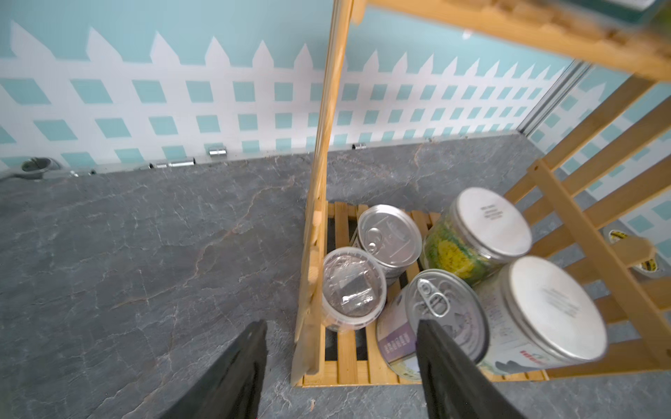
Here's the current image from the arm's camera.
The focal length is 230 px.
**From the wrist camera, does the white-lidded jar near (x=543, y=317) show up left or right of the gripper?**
Right

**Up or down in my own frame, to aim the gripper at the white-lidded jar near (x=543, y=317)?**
Down

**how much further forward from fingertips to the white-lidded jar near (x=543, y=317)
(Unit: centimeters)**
About 7.2 cm

